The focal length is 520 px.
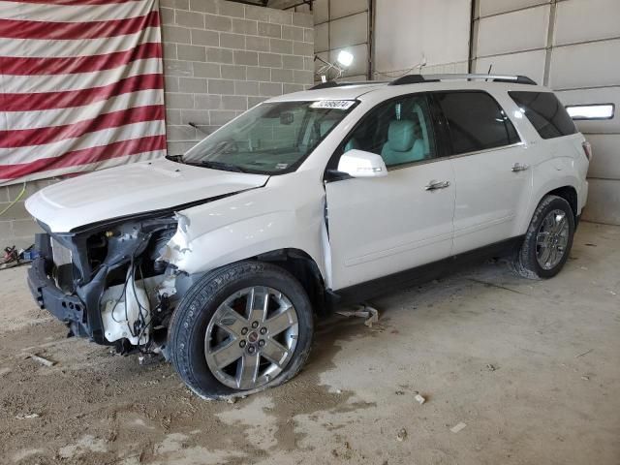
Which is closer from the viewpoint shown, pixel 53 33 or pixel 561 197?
pixel 561 197

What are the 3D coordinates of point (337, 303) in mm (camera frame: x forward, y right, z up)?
(3223, 172, -442)

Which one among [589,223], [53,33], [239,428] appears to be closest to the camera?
[239,428]

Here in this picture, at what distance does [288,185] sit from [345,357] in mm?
1238

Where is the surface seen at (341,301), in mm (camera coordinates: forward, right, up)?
(3242, 197, -433)

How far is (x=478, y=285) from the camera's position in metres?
4.77

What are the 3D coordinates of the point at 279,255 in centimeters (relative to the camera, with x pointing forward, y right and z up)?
(295, -17, -13)

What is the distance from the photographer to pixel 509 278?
493cm

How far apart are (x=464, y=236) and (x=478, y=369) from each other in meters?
1.05

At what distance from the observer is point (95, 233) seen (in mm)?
2664

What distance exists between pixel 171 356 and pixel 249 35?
18.1 feet

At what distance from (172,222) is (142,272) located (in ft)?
1.19

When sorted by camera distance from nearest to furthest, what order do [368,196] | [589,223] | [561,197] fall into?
[368,196] → [561,197] → [589,223]

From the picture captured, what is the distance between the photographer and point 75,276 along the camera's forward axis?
2.79 m

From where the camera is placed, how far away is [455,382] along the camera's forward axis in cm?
308

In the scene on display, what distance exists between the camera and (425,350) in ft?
11.5

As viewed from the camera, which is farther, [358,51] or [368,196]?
[358,51]

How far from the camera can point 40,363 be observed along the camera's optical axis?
3.38m

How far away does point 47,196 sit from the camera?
3086mm

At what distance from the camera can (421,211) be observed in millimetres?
3484

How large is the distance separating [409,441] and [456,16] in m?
8.85

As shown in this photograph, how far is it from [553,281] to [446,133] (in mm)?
2091
